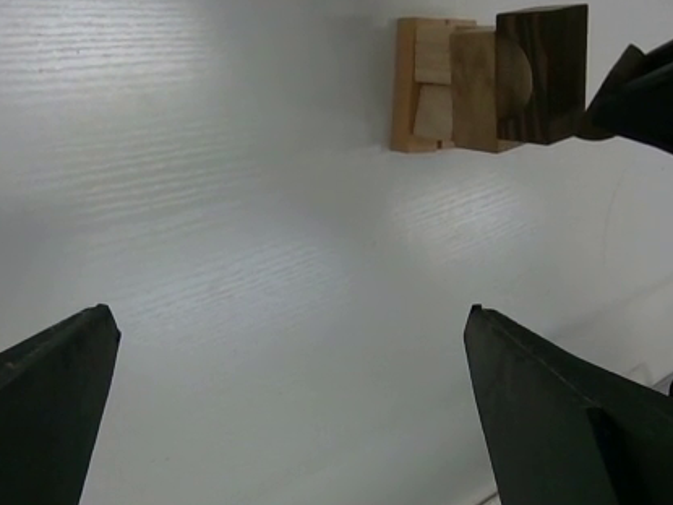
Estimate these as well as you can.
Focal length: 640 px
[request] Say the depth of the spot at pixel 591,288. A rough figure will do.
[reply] 22 inches
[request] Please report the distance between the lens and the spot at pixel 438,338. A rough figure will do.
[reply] 17 inches
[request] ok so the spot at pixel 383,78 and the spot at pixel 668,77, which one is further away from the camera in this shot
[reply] The spot at pixel 383,78
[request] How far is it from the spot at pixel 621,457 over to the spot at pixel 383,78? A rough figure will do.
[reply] 12 inches
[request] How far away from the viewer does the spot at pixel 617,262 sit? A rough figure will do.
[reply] 22 inches
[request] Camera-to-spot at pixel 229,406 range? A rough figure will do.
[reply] 14 inches
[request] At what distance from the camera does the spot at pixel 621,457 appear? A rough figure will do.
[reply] 3 inches
